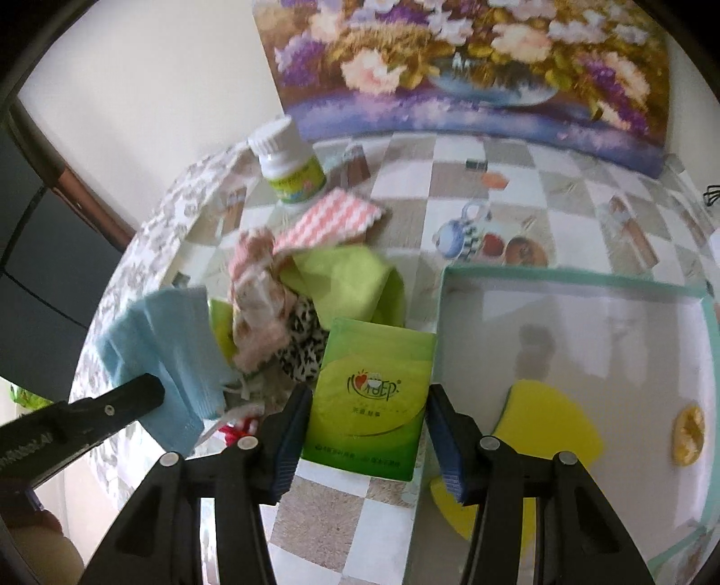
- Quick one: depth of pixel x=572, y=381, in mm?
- About 150 mm from the camera.
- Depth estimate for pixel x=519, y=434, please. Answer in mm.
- It's 124 mm away.
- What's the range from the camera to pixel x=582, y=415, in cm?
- Its depth is about 11.5 cm.
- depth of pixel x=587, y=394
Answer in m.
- Estimated at 0.143 m.
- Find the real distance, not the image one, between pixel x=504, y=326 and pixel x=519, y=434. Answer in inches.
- Estimated: 3.2 in.
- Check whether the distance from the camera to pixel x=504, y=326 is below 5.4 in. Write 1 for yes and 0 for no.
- 0
